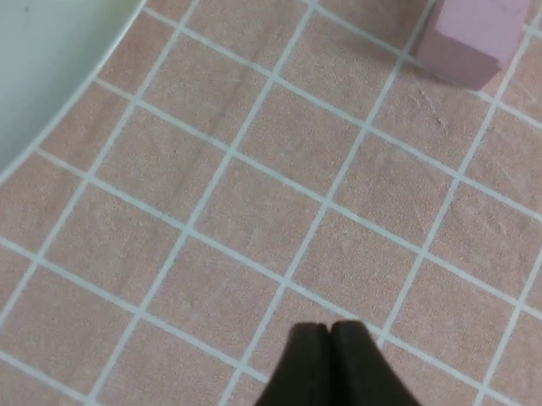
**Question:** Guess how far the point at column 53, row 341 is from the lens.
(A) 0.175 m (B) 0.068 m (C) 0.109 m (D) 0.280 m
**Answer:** D

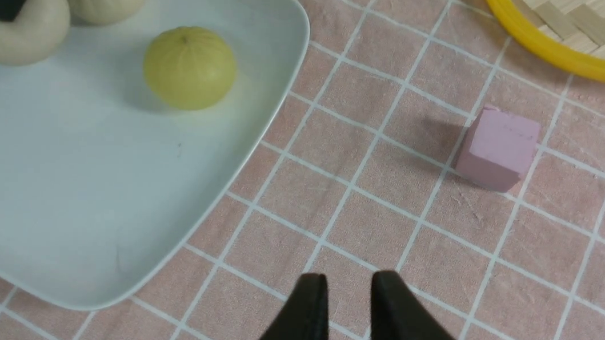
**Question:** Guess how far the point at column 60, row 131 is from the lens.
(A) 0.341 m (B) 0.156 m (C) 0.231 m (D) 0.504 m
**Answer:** A

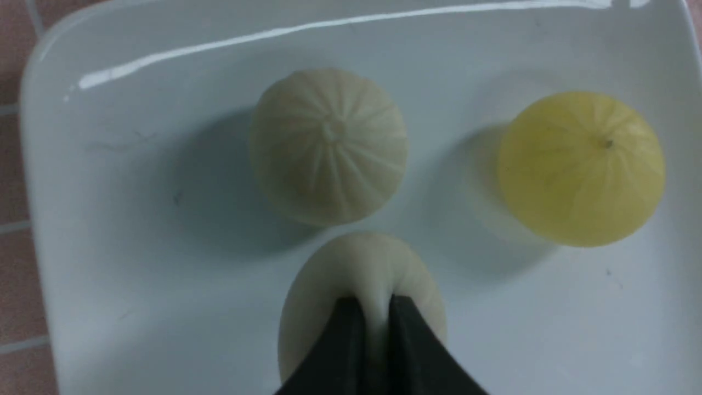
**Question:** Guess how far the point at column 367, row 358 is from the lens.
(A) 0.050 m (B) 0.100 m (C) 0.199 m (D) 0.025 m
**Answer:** B

